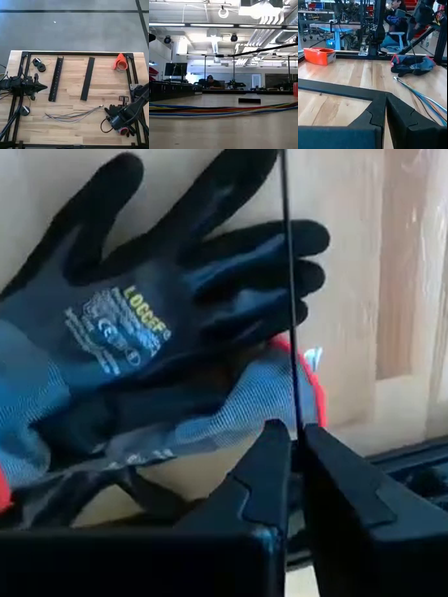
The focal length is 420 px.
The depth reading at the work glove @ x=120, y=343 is 214 millimeters.
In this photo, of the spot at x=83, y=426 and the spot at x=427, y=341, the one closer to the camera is the spot at x=83, y=426.
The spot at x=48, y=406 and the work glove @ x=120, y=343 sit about 45 millimeters from each other.
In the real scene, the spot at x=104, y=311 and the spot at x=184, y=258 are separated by 47 millimeters, point to point.
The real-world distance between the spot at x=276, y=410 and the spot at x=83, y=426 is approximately 86 millimeters.
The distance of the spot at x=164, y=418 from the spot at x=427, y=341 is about 187 millimeters.
